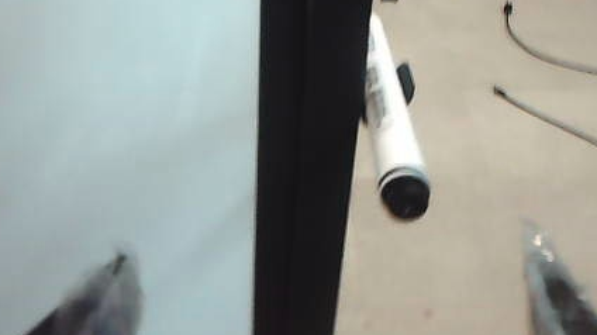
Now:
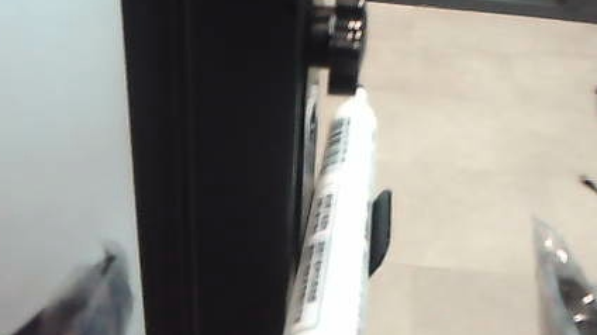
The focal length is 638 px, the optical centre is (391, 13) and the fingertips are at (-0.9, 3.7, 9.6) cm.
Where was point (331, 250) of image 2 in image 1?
[385, 92]
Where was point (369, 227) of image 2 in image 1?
[399, 83]
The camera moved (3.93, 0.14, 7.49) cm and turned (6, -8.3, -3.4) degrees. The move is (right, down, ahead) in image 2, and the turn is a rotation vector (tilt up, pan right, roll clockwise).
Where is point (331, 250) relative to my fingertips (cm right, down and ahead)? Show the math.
Same point in image 1: (385, 92)
Lens distortion: small
Corrected for the turn = (385, 92) rotated by (-6, 8.3, 3.4) degrees = (472, 164)
Disparity in x = 472 - 331 = 141 px
Pixels from centre = 472 - 391 = 81 px
Depth = (focal length · move right - pixels from centre · move ahead) / disparity = (638 · 3.93 - 81 · 7.49) / 141 = (2507.34 - 606.69) / 141 = 1900.65 / 141 = 13.5 cm
Right of the camera = (x - centre x) · depth / focal length = (331 - 391) · 13.5 / 638 = -1.3 cm
Down from the camera = (y - centre y) · depth / focal length = (250 - 13) · 13.5 / 638 = 5.0 cm
From the fingertips = (right, down, depth) - fingertips = (-1.3, 5.0, 13.5) - (-0.9, 3.7, 9.6) = (-0.4, 1.3, 3.9) cm
Between the fingers? no
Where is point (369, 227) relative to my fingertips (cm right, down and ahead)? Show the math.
Same point in image 1: (399, 83)
Lens distortion: small
Corrected for the turn = (399, 83) rotated by (-6, 8.3, 3.4) degrees = (487, 156)
Disparity in x = 487 - 369 = 118 px
Pixels from centre = 487 - 391 = 96 px
Depth = (focal length · move right - pixels from centre · move ahead) / disparity = (638 · 3.93 - 96 · 7.49) / 118 = (2507.34 - 719.04) / 118 = 1788.3 / 118 = 15.2 cm
Right of the camera = (x - centre x) · depth / focal length = (369 - 391) · 15.2 / 638 = -0.5 cm
Down from the camera = (y - centre y) · depth / focal length = (227 - 13) · 15.2 / 638 = 5.1 cm
From the fingertips = (right, down, depth) - fingertips = (-0.5, 5.1, 15.2) - (-0.9, 3.7, 9.6) = (0.4, 1.4, 5.6) cm
Between the fingers? no
